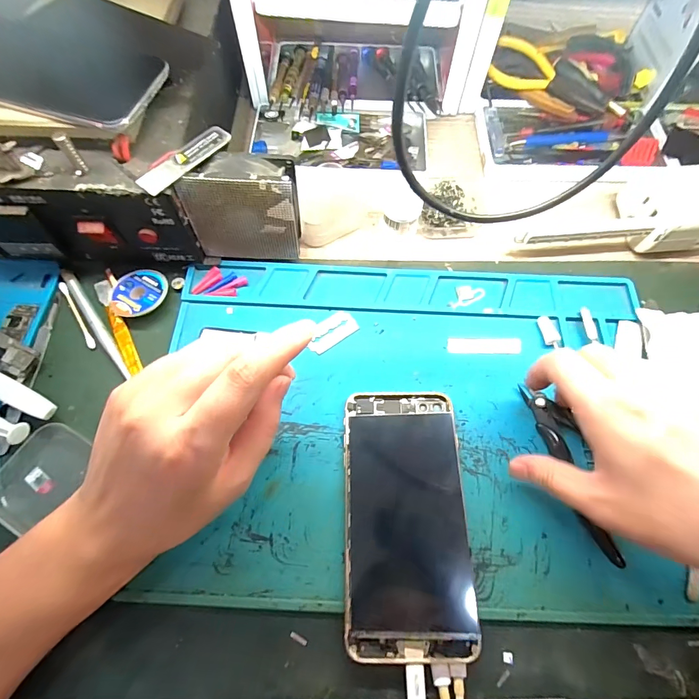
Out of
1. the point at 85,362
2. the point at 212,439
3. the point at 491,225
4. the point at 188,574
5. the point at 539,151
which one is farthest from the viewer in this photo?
the point at 539,151

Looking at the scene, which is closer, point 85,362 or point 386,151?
point 85,362

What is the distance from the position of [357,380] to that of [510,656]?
0.191 meters

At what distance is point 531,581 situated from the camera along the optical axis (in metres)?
0.234

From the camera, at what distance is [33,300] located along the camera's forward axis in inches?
11.95

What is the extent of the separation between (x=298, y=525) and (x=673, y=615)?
234 mm

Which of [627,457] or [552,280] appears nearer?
[627,457]

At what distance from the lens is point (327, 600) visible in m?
0.228

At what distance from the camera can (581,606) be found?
0.230 meters

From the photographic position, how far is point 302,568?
236 mm

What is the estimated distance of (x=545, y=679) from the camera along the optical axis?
0.216 metres

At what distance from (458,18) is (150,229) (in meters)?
0.320

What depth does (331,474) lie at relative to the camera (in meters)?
0.258

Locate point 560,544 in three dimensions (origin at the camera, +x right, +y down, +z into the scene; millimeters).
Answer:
(136, 126, 244)

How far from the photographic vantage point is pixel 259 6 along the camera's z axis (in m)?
0.327

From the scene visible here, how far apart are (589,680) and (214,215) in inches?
15.04

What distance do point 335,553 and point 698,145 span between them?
1.652ft

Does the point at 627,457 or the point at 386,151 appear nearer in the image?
the point at 627,457

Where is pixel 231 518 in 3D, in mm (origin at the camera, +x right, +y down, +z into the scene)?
(-77, 110, 246)

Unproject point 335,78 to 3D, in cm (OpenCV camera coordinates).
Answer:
(-1.5, -28.6, 39.8)

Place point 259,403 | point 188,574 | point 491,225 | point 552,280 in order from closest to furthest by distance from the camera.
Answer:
point 259,403 → point 188,574 → point 552,280 → point 491,225

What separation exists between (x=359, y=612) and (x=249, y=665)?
0.276 m

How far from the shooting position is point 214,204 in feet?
0.902
